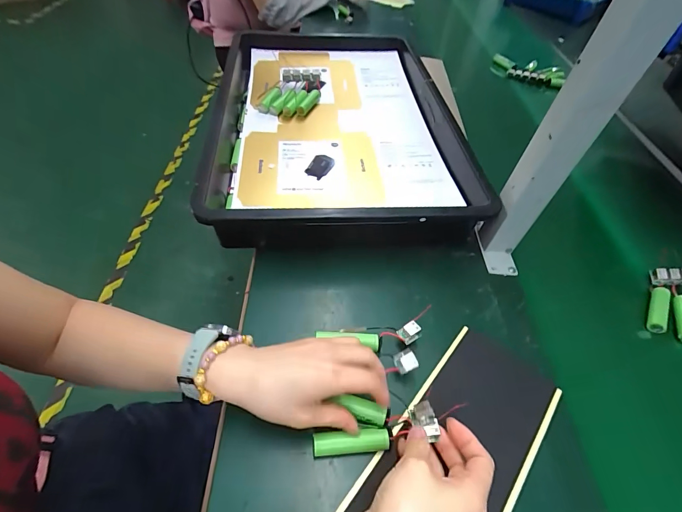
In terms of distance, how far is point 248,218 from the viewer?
381mm

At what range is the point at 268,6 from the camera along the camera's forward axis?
96.6 cm

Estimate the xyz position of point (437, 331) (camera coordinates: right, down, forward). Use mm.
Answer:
(110, 86, 400)

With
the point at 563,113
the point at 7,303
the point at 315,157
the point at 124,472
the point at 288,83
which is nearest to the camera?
the point at 7,303

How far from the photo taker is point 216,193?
0.482 m

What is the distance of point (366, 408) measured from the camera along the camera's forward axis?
0.321 meters

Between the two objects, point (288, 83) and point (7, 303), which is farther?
point (288, 83)

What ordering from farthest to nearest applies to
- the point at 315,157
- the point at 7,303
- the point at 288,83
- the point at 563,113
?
1. the point at 288,83
2. the point at 315,157
3. the point at 563,113
4. the point at 7,303

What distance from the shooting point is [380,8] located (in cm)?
116.4

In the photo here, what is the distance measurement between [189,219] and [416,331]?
151.2 centimetres

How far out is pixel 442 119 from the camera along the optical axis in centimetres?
56.9

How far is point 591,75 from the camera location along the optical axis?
0.293 metres

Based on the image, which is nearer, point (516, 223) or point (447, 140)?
point (516, 223)

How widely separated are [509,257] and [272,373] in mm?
343

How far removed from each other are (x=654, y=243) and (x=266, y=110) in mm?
792

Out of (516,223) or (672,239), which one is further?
(672,239)

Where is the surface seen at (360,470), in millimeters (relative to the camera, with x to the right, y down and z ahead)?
(16, 186, 304)

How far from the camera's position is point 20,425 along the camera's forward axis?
218 millimetres

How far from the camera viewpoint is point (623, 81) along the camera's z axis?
0.285m

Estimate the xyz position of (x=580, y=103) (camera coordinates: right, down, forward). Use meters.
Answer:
(0.210, -0.134, 0.308)

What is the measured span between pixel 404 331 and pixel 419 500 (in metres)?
0.158

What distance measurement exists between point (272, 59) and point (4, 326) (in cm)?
68.0
